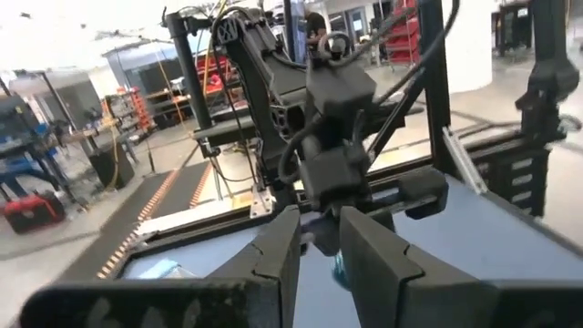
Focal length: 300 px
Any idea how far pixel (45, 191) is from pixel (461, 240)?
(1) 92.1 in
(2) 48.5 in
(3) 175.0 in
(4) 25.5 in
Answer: 3
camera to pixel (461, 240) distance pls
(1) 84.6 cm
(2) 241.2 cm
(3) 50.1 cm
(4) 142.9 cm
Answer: 3
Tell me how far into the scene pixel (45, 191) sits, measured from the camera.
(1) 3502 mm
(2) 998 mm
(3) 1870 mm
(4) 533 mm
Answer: 1
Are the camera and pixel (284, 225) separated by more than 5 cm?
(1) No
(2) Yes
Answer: 2
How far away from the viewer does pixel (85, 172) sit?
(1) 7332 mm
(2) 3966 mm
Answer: 2
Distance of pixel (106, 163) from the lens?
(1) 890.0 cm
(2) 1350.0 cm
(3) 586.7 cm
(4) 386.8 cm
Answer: 4
